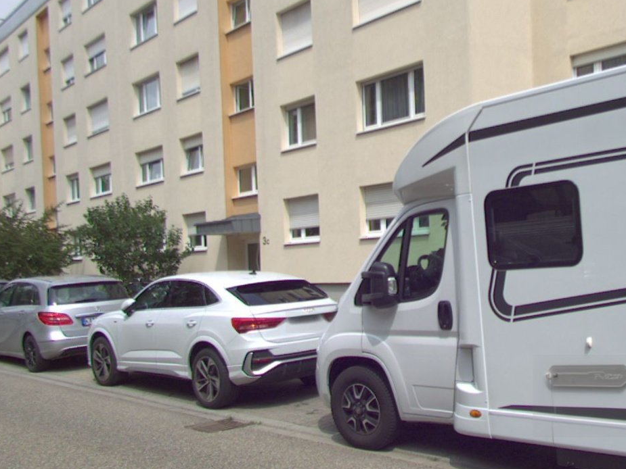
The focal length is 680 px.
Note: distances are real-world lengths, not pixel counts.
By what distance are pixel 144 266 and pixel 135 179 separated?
6000mm

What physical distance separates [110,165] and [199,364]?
24705mm

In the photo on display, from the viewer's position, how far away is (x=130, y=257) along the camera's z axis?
23949 millimetres

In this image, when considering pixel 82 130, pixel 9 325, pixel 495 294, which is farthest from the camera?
pixel 82 130

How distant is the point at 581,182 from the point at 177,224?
2327 centimetres

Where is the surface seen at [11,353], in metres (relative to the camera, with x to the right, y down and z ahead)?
(-5.30, 2.09, 12.72)

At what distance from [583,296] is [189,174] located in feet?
75.5

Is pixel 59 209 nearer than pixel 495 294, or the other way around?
pixel 495 294

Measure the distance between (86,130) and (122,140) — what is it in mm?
3986

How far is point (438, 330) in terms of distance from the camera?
16.7 ft

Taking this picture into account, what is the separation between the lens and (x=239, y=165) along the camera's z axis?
77.2 feet

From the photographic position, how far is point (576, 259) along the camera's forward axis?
412cm

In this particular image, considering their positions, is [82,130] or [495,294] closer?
[495,294]

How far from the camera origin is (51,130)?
38.2 meters

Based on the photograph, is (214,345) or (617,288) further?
(214,345)

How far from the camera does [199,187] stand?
2497 centimetres

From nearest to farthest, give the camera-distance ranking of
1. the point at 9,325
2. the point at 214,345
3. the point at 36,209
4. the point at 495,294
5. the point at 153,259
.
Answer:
the point at 495,294
the point at 214,345
the point at 9,325
the point at 153,259
the point at 36,209

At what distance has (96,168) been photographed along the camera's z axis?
106 ft

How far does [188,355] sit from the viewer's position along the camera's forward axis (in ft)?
27.3

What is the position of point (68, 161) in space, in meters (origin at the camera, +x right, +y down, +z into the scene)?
(-11.83, -3.42, 35.22)

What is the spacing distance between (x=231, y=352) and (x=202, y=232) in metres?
15.4

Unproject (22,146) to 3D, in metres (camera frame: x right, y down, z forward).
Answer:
(-16.11, -4.70, 40.77)

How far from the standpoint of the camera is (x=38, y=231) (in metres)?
33.0
